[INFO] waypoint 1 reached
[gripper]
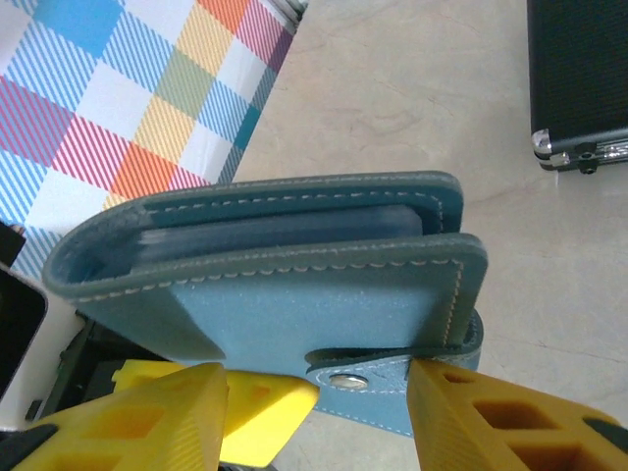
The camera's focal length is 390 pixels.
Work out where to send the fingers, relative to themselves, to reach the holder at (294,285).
Move 0.004 m left, 0.037 m up and 0.013 m back.

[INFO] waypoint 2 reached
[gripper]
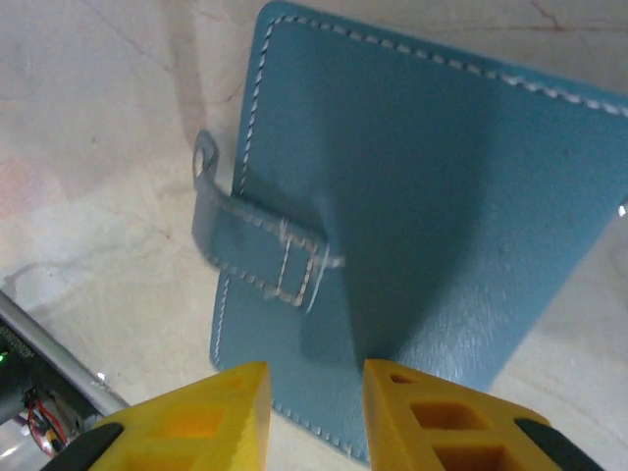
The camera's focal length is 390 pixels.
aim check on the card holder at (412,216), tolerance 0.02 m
Nope

